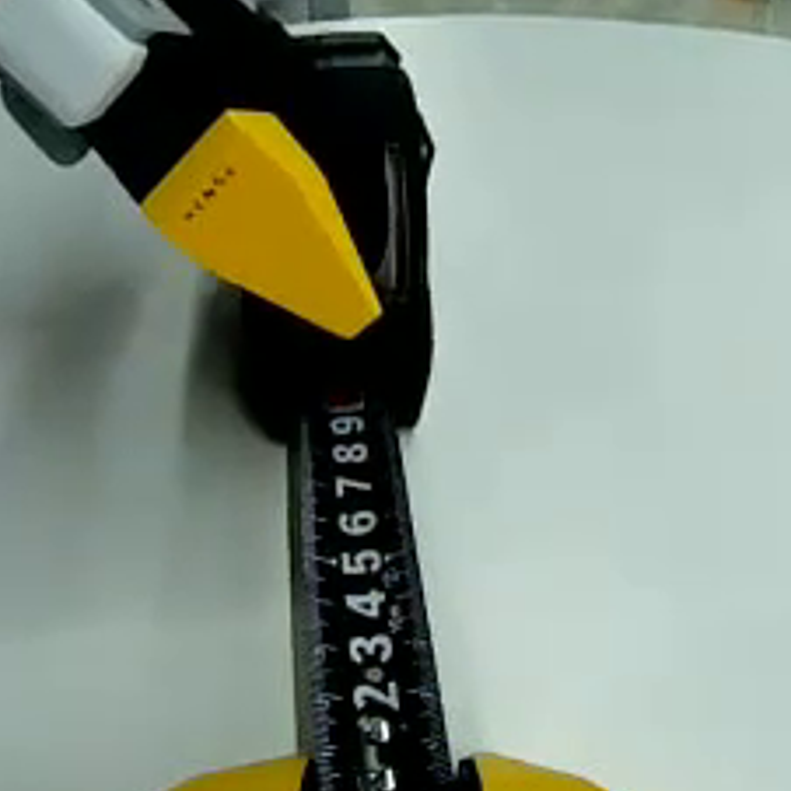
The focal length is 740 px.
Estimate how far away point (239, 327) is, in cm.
22.2
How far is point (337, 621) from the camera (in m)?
0.13
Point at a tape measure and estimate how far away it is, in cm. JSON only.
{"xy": [372, 722], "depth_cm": 11.4}
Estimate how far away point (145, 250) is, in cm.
25.8
